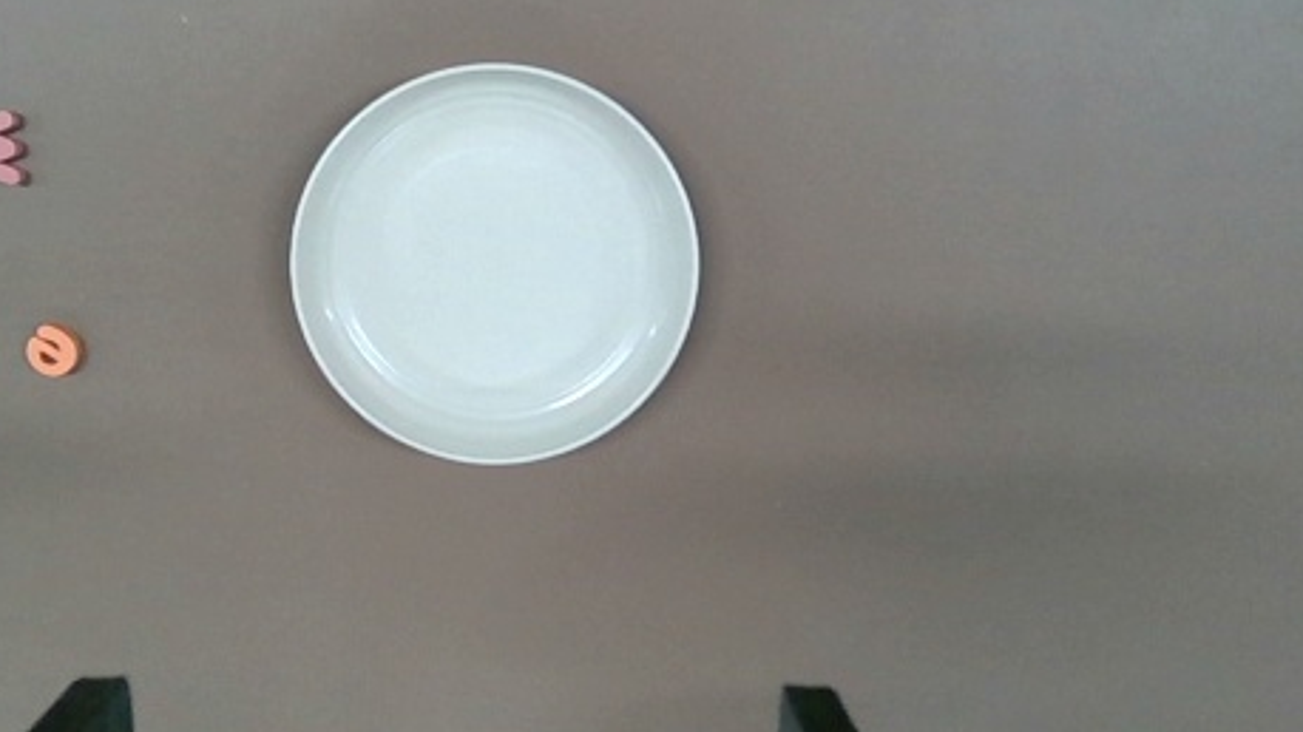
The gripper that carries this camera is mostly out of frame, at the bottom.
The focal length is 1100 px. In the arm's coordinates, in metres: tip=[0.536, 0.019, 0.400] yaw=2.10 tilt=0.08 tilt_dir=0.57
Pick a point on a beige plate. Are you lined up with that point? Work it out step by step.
Beige plate: at (498, 262)
Where the gripper would land: (505, 273)
Gap right in the picture ≈ -0.004 m
Gap up in the picture ≈ 0.006 m
Picture right, in the arm's axes = (cos(yaw), sin(yaw)) = (cos(2.10), sin(2.10)) = (-0.505, 0.863)
Picture up, in the arm's axes = (-sin(yaw), cos(yaw)) = (-0.863, -0.505)
Move = gap right × picture right + gap up × picture up = -0.004 × (-0.505, 0.863) + 0.006 × (-0.863, -0.505) = (-0.003, -0.006) m
New position = tip + move = (0.536, 0.019) + (-0.003, -0.006) = (0.533, 0.013) m
Length of the move = √((-0.003)² + (-0.006)²) = 0.007 m
Lined up (within 0.02 m)? 0.007 < 0.02, so yes
